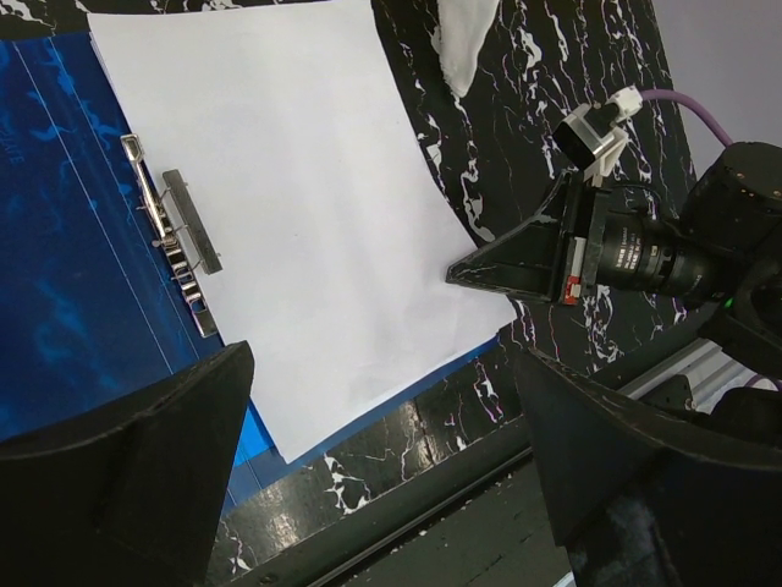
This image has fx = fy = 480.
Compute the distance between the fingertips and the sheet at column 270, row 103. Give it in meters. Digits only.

0.272

